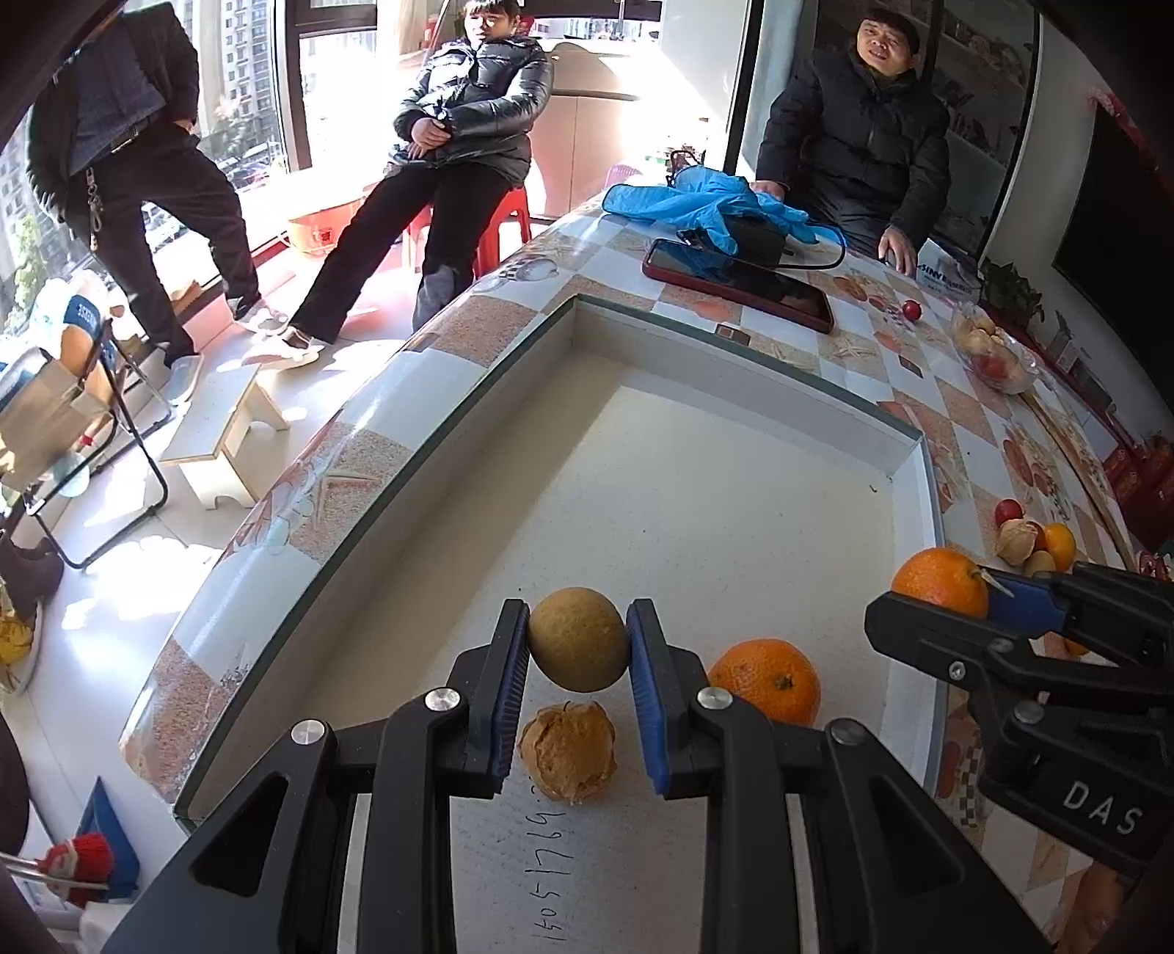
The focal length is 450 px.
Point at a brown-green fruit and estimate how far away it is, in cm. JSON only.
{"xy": [580, 647], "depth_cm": 10.2}
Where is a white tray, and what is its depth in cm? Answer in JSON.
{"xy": [629, 455], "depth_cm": 20.2}
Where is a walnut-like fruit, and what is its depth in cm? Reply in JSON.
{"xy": [569, 743], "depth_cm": 10.6}
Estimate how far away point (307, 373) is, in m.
1.045
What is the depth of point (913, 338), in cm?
32.8
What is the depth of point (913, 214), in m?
0.701
